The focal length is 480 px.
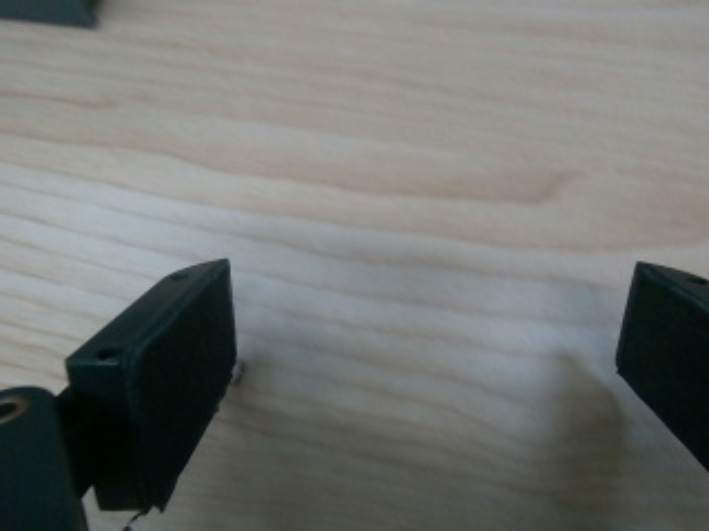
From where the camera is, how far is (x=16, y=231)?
0.405 feet

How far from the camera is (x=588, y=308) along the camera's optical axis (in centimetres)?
11.0

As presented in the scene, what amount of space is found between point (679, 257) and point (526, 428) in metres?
0.062

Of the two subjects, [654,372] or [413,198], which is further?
[413,198]

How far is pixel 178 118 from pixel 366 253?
0.071 meters

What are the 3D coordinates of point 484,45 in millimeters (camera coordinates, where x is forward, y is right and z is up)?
(158, 43, 74)

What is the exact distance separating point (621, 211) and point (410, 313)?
0.065m

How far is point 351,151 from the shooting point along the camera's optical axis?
0.135 meters

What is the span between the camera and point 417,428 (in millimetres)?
98

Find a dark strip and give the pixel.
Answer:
[9,9]

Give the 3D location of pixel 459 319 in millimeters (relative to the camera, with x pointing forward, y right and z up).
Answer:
(110, 24, -12)

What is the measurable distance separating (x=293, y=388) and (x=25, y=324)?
6.3 cm

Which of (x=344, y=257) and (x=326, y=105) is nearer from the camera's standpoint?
(x=344, y=257)

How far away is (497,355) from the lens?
10.6 centimetres

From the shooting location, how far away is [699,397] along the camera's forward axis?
0.072 meters

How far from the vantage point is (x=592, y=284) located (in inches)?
4.48

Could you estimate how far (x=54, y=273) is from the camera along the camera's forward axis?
0.385ft

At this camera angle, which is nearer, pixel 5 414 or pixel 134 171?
pixel 5 414
